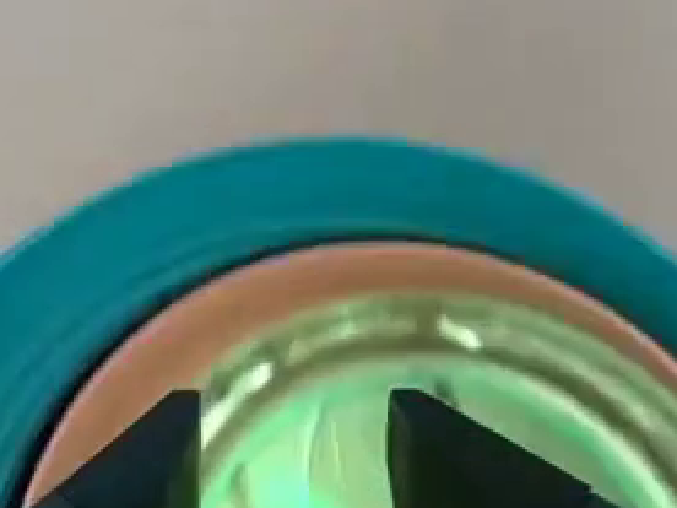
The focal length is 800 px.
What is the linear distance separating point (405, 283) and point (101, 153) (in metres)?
0.146

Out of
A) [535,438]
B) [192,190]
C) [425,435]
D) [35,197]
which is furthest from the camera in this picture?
[35,197]

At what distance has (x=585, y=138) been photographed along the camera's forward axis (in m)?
0.295

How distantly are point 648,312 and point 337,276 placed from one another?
8.1 cm

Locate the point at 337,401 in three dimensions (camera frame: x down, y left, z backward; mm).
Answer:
(40, 1, -216)

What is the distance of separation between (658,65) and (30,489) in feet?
0.856

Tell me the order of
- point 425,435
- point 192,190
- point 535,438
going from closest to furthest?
1. point 425,435
2. point 535,438
3. point 192,190

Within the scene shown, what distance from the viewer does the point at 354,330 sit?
0.725ft

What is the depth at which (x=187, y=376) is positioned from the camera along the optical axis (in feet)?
0.707

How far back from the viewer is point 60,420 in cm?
21.0

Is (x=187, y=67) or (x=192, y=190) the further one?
(x=187, y=67)

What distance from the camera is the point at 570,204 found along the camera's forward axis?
0.232m

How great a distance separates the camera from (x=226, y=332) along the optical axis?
21.9cm

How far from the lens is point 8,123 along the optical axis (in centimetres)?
31.7

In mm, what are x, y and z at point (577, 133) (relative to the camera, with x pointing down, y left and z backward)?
(-42, -82, -296)

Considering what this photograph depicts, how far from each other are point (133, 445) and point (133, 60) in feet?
0.908

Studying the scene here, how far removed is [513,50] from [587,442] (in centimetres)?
16.9

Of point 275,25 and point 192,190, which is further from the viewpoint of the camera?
point 275,25

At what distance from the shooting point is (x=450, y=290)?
222 mm

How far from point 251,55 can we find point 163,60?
38 mm

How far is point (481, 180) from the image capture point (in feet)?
0.784

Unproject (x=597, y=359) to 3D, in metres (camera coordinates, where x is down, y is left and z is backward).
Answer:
(0.027, -0.065, -0.214)

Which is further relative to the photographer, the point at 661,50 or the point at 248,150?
the point at 661,50
